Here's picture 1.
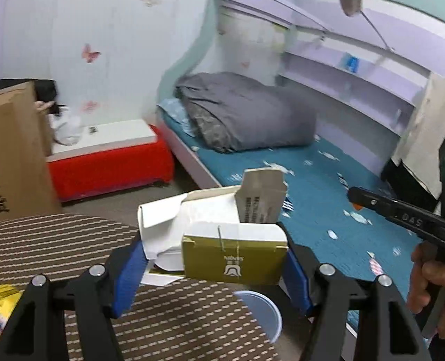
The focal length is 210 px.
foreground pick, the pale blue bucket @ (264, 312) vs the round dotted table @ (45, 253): The round dotted table.
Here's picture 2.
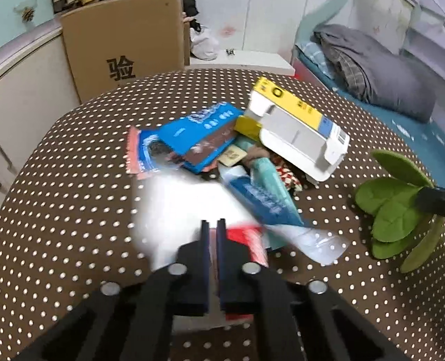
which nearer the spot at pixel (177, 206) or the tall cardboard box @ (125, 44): The spot at pixel (177, 206).
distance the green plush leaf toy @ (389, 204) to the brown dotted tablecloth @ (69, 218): 0.268 meters.
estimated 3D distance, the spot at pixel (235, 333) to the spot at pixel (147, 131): 0.174 meters.
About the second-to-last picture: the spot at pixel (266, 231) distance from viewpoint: 0.092 meters.
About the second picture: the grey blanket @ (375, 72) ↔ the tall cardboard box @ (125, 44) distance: 1.183 meters.
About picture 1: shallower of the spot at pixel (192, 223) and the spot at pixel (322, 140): The spot at pixel (192, 223).
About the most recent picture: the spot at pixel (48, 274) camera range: 0.109 meters.
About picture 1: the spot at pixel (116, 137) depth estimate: 1.159 meters.
